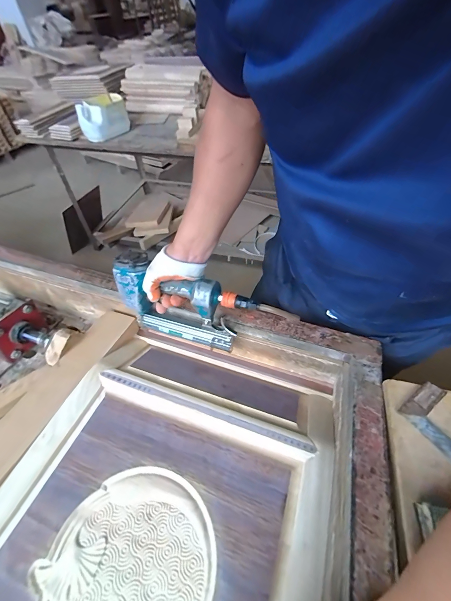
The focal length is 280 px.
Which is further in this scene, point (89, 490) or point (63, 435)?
point (63, 435)

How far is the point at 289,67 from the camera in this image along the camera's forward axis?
184 mm

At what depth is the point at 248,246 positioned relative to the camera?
1.859 metres

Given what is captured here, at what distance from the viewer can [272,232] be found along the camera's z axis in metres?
1.888

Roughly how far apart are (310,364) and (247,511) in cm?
25.2

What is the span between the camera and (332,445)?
0.402m

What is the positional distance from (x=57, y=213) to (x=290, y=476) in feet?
9.076

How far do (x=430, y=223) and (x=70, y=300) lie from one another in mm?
695

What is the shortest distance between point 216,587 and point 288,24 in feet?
1.662

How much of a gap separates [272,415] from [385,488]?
16.6 centimetres

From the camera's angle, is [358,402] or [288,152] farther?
[358,402]

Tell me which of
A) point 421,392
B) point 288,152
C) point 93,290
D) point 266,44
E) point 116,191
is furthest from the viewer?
point 116,191

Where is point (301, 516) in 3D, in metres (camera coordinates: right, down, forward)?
(0.094, 0.270, 0.345)

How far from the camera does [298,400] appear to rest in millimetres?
493

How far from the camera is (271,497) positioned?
359 mm

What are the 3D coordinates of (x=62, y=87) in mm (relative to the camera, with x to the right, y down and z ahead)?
(-868, -1133, 1470)

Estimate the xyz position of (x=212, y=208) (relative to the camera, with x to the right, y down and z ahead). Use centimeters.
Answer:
(-1.9, -13.9, 42.1)

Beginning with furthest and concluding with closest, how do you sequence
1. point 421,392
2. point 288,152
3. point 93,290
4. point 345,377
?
point 93,290 > point 345,377 > point 421,392 > point 288,152

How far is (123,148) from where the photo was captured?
4.182 ft

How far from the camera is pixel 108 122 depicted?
124.3 cm

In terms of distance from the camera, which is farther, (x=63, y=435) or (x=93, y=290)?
(x=93, y=290)

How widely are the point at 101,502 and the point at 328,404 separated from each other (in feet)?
1.236

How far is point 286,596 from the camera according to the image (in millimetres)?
300
